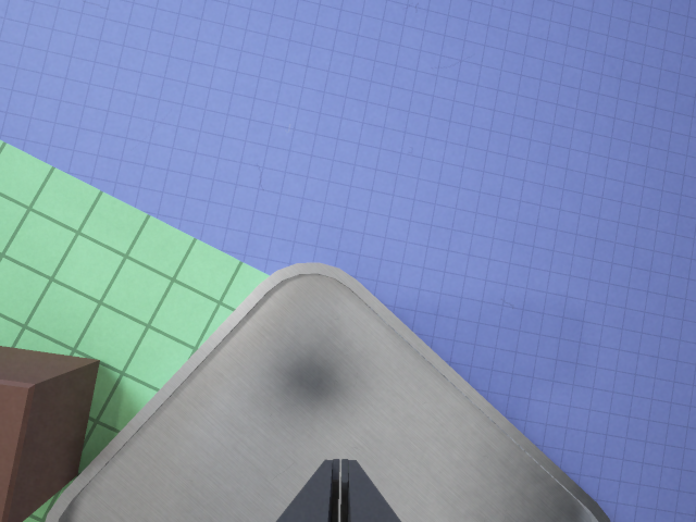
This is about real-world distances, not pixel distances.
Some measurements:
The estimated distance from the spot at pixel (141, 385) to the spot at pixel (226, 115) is 13.5 cm.
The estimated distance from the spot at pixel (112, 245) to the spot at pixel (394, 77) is 16.1 cm.
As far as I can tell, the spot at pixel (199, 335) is 21.3 cm from the camera.
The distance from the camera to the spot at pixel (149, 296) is 21.2 cm.
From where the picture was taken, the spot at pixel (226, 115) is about 22.0 cm away.
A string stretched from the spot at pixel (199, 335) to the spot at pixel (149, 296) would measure 3.0 cm.
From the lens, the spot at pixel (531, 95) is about 23.6 cm away.
